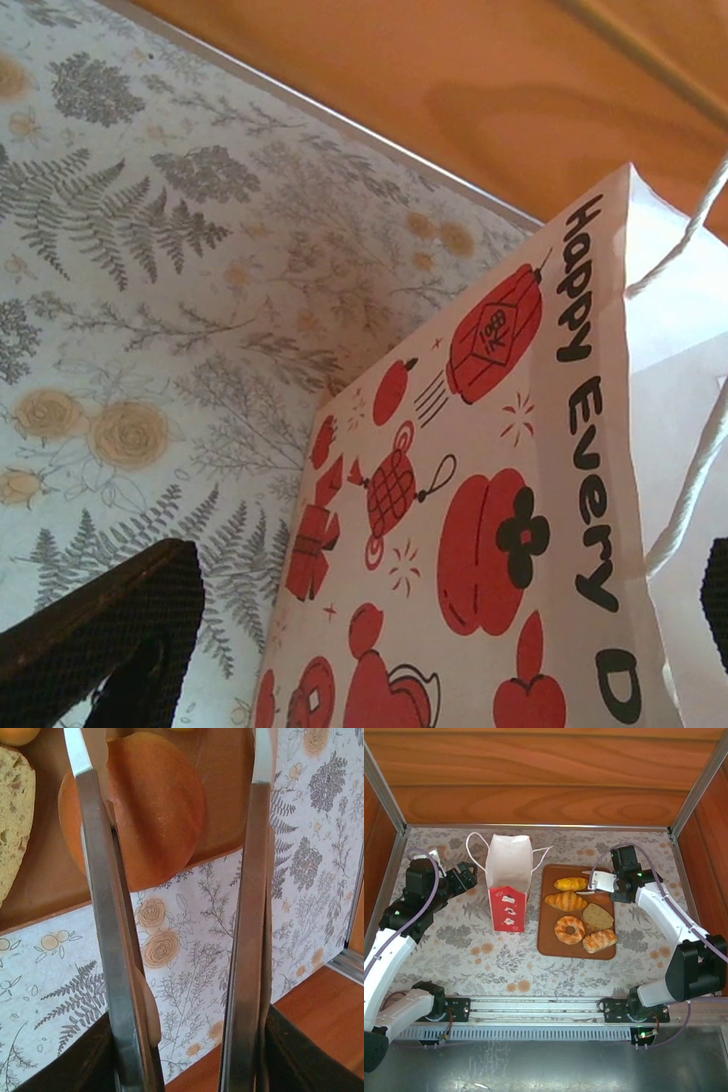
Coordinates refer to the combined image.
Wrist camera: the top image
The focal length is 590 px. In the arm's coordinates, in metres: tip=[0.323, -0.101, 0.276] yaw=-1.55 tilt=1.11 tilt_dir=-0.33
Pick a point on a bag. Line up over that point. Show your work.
Bag: at (489, 501)
Spot straight below the gripper: (146, 664)
Gap right in the picture ≈ 0.063 m
Gap up in the picture ≈ 0.041 m
Picture right, in the arm's axes = (cos(yaw), sin(yaw)) = (cos(-1.55), sin(-1.55)) = (0.021, -1.000)
Picture up, in the arm's axes = (-sin(yaw), cos(yaw)) = (1.000, 0.021)
Move = gap right · picture right + gap up · picture up = 0.063 · (0.021, -1.000) + 0.041 · (1.000, 0.021) = (0.042, -0.062) m
Target = tip + move = (0.323, -0.101) + (0.042, -0.062) = (0.365, -0.163) m
Distance to move = √(0.042² + (-0.062)²) = 0.075 m
Lined up to begin with (within 0.02 m)? 0.075 ≥ 0.02, so no
